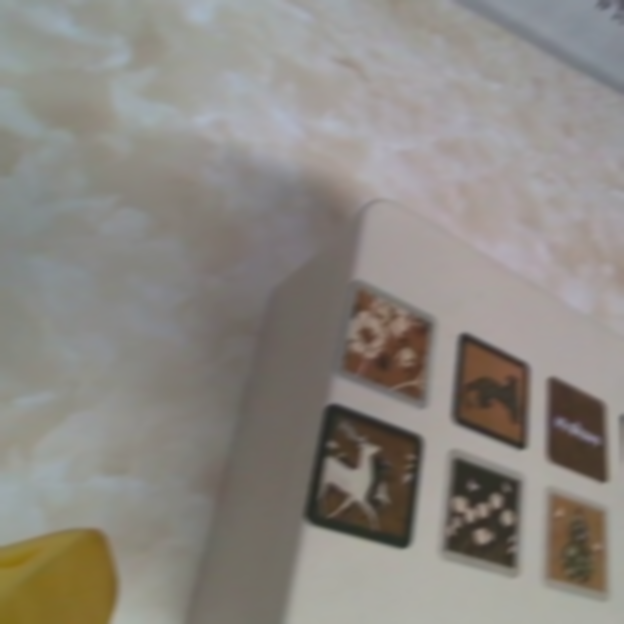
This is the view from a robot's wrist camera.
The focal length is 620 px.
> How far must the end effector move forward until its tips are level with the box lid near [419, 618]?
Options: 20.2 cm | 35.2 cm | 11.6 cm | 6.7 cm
6.7 cm
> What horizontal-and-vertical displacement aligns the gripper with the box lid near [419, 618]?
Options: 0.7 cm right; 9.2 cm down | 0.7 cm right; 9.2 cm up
0.7 cm right; 9.2 cm down
